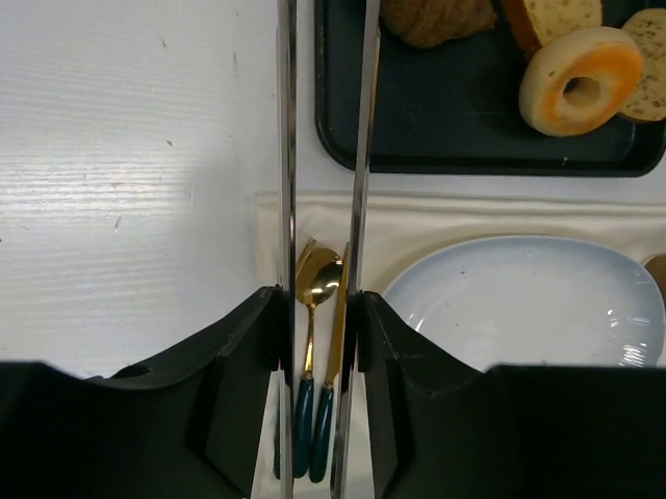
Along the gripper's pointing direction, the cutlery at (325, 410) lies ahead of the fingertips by 2.7 cm.
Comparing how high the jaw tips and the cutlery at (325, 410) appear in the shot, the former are higher.
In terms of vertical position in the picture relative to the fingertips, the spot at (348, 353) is further down.
